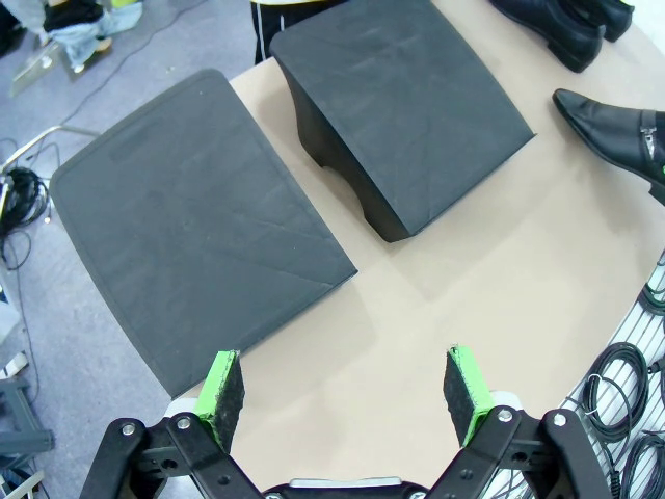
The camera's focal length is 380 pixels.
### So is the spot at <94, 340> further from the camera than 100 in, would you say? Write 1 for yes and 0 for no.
0

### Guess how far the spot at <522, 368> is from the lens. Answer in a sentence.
Seen from the camera, the spot at <522, 368> lies at a depth of 15.1 in.

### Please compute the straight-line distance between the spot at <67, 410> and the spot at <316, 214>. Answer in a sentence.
The distance separating the spot at <67, 410> and the spot at <316, 214> is roughly 57.5 in.

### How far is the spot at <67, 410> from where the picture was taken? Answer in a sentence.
The camera sees the spot at <67, 410> at a depth of 44.4 in.

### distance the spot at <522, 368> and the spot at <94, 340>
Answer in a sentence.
Measured point to point, the spot at <522, 368> and the spot at <94, 340> are 55.5 in apart.

